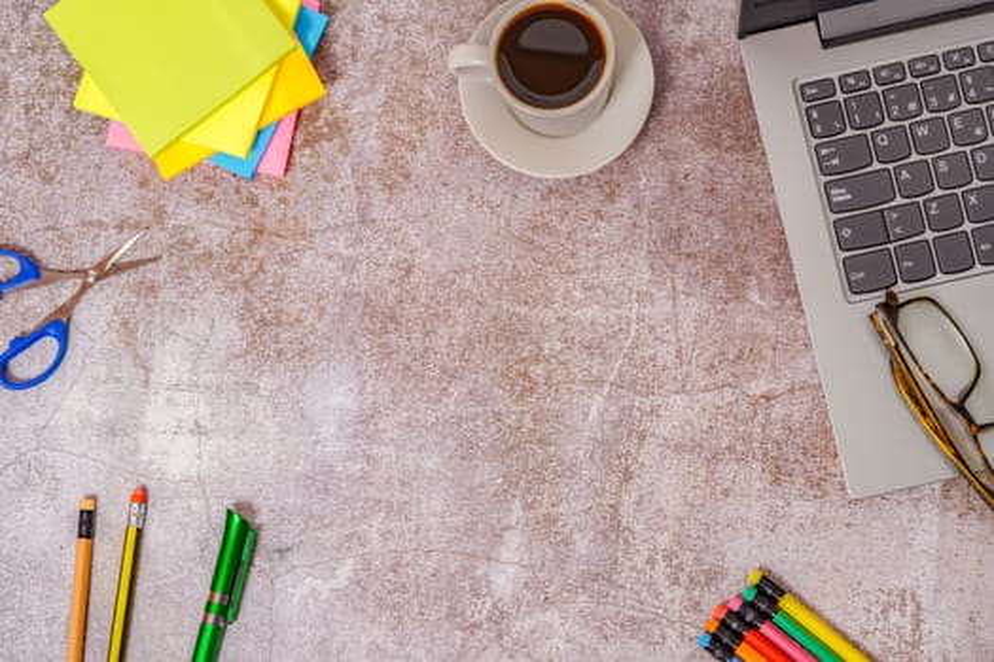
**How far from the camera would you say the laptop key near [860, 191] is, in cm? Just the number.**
63.9

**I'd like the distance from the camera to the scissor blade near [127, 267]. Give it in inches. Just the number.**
27.1

